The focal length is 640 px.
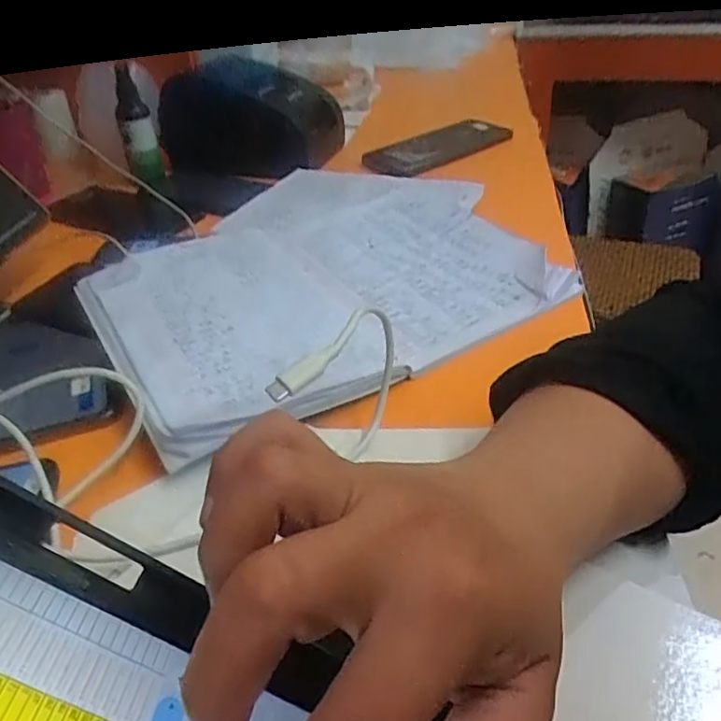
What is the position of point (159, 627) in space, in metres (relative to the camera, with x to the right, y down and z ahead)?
(-0.059, 0.078, 0.187)

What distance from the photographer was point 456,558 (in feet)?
0.53

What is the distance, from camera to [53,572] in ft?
0.58

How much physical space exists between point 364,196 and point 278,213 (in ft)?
0.28

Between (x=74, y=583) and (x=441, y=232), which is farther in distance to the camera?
(x=441, y=232)

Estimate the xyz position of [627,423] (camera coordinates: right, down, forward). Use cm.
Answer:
(10.8, 2.6, 25.9)

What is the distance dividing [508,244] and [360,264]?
0.387 ft

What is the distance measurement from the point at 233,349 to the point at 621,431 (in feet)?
0.79

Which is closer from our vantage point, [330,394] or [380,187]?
[330,394]

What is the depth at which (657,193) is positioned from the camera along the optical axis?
130.0cm

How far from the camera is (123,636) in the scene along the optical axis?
0.18m

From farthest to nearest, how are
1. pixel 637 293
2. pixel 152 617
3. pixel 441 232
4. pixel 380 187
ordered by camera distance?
pixel 637 293 > pixel 380 187 > pixel 441 232 > pixel 152 617

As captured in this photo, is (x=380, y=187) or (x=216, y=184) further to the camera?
(x=216, y=184)

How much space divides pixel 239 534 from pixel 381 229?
1.377ft

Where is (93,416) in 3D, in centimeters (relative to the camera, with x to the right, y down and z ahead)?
(-16.7, 3.5, 39.9)

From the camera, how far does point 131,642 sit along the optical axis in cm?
17.9

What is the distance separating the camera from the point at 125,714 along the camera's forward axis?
0.17 metres

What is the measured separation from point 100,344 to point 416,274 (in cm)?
23.3

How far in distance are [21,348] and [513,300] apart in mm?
349

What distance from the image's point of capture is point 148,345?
0.41 metres

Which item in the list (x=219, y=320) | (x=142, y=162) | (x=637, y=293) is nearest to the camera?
(x=219, y=320)

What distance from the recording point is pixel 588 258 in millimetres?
1174

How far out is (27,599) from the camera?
16.9cm
